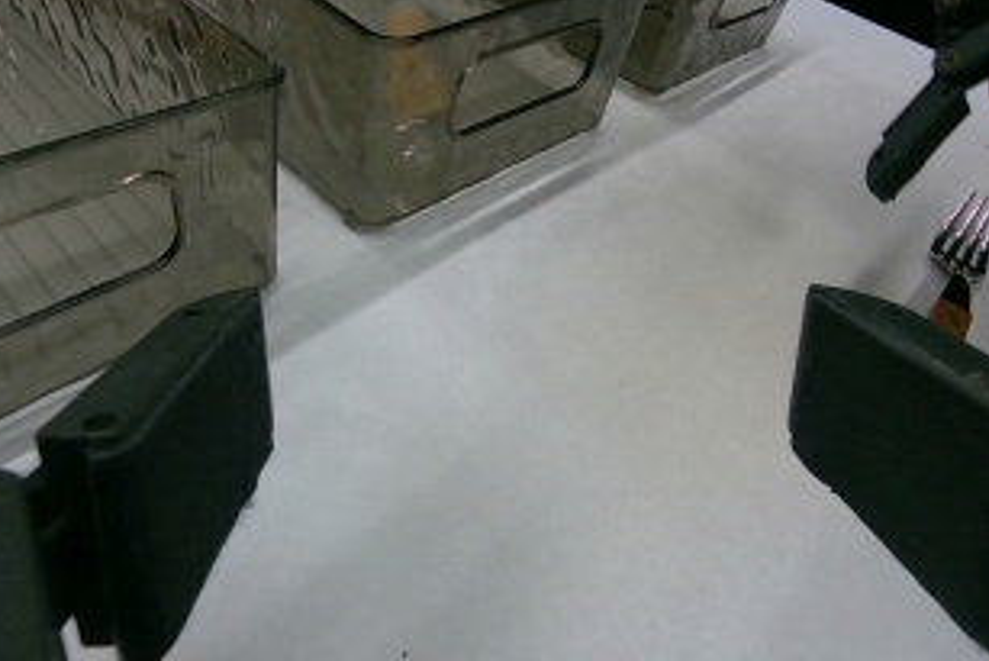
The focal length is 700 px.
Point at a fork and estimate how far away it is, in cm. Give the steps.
Pixel: (961, 243)
Edges: (932, 253), (985, 270)
Apparent span = √((985 - 932)² + (270 - 253)²) = 56 px
True span ≈ 2.4 cm
Distance from the camera = focal length × true span / apparent span = 700 × 2.4 / 56 = 30.0 cm
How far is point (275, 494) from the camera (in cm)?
17.8
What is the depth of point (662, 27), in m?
0.344
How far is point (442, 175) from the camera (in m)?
0.262
